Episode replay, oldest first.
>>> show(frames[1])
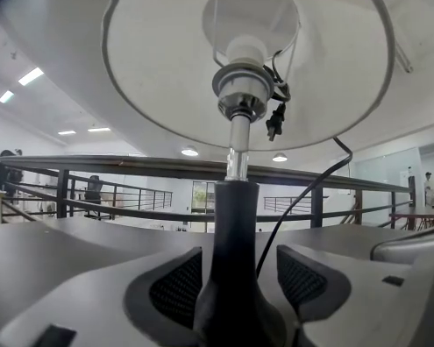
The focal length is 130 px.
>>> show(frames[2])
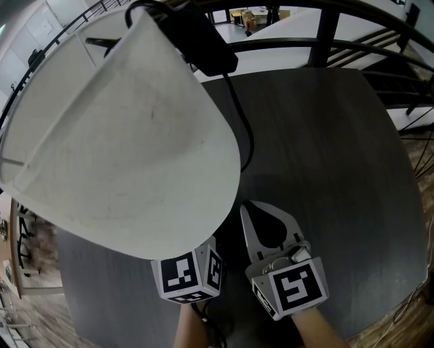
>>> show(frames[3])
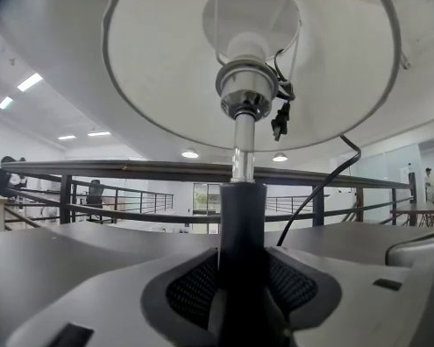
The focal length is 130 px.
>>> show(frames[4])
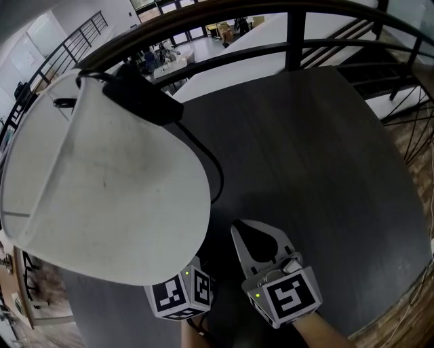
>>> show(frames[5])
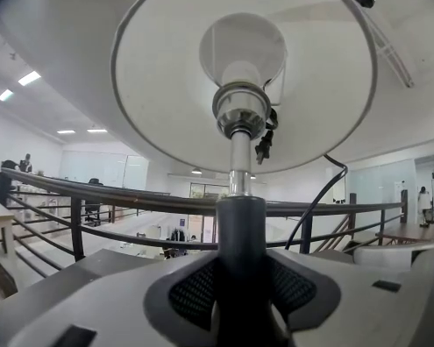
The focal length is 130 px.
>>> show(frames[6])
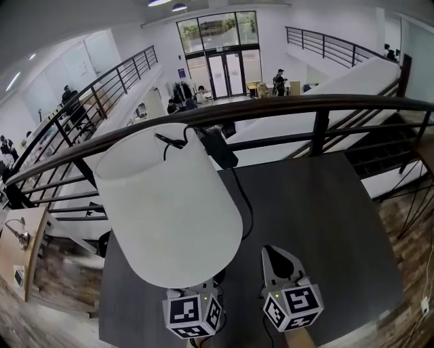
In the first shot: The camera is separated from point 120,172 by 0.5 metres.
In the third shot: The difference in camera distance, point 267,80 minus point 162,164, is -0.4 metres.
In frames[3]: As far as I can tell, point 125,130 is 2.6 metres from the camera.
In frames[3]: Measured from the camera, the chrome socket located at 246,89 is 0.1 metres away.
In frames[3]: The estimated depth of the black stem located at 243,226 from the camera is 0.1 metres.
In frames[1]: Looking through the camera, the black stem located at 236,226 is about 0.1 metres away.
